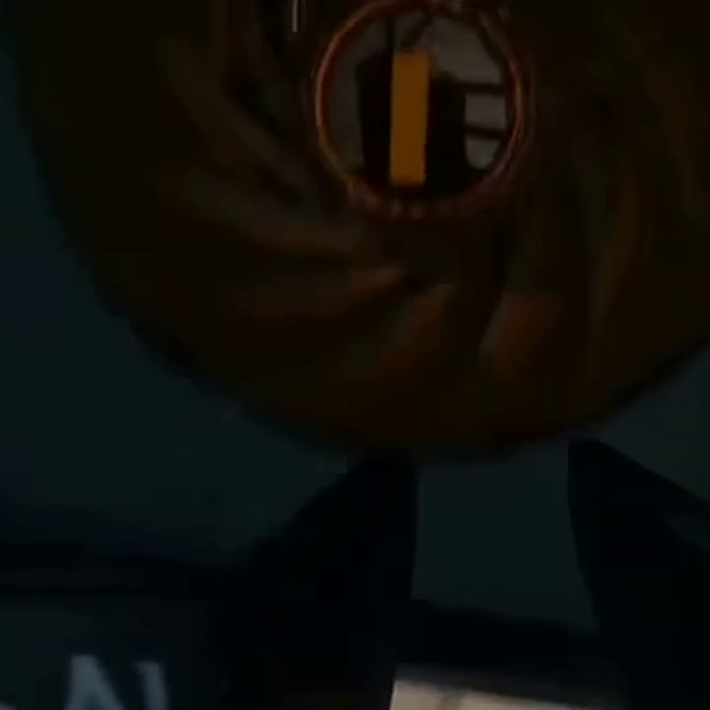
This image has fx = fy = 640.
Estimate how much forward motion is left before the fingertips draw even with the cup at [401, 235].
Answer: Roughly 80 mm ahead of the tips.
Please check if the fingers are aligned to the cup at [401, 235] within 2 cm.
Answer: No.
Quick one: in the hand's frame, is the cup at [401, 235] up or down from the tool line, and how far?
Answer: You'd move 28 mm up.
